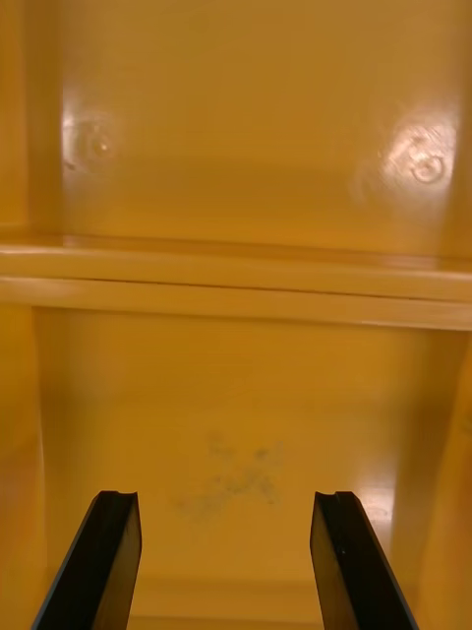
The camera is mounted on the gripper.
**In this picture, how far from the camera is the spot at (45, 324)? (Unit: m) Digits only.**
0.265

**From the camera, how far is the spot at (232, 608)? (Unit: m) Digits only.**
0.315

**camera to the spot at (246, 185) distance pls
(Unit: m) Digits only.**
0.247

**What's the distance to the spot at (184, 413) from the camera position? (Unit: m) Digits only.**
0.279

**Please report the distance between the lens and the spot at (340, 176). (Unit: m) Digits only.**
0.247

